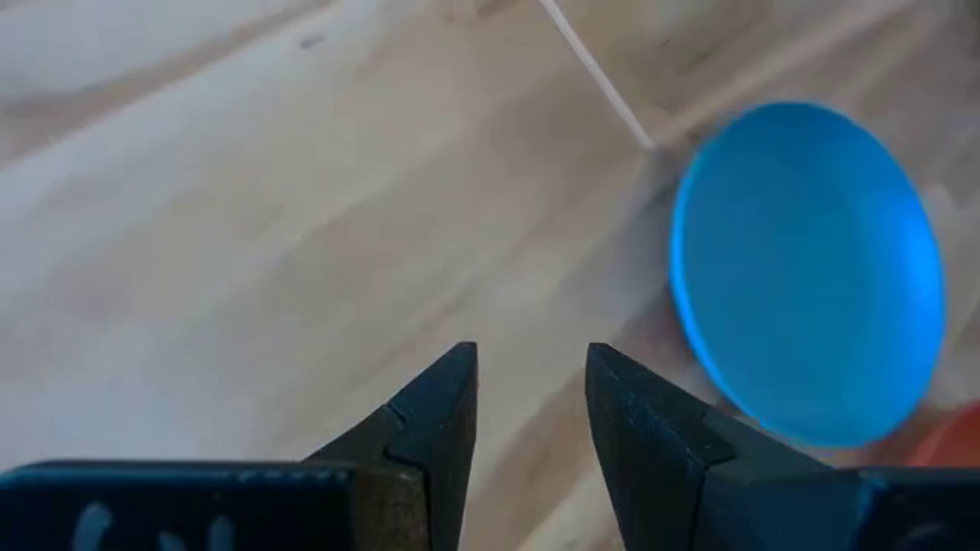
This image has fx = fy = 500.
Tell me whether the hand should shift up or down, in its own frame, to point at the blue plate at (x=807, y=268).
down
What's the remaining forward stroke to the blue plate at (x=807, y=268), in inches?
approximately 7.9 inches
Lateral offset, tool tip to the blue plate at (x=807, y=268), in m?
0.188 meters to the right
